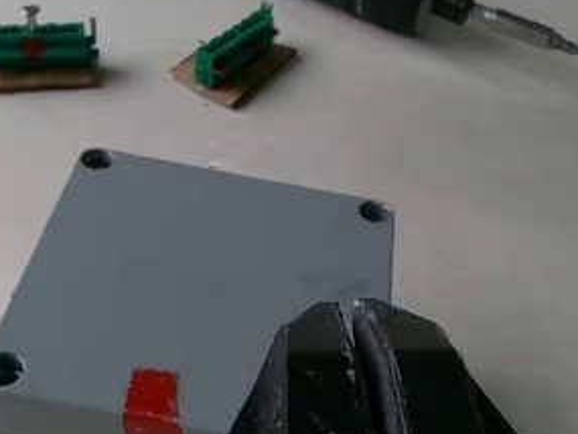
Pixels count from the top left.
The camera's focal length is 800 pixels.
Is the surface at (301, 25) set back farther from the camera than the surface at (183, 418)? yes
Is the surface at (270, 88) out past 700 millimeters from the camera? no
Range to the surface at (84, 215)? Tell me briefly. Roughly 178 millimeters.
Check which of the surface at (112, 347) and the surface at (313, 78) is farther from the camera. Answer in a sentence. The surface at (313, 78) lies farther out.
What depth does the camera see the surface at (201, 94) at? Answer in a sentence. That's 310 millimeters.
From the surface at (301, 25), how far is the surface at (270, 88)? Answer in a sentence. I get 52 millimeters.
